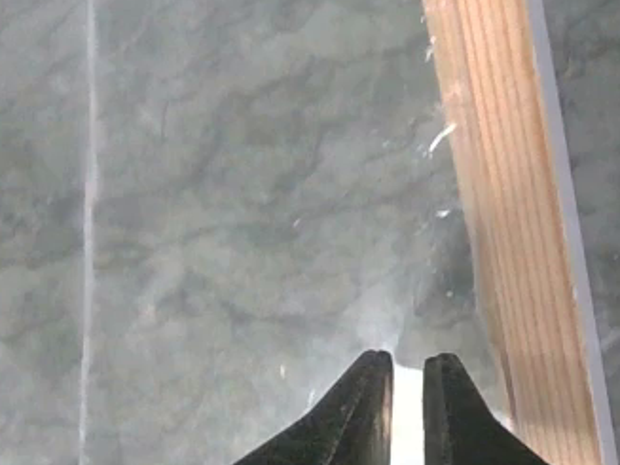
Q: Is point (545, 152) less than 30 centimetres from the camera?
A: yes
Q: Distance, point (291, 55) to point (146, 414)?
A: ~9 centimetres
Q: How far is point (370, 2) from me, looking through this camera?
A: ~16 centimetres
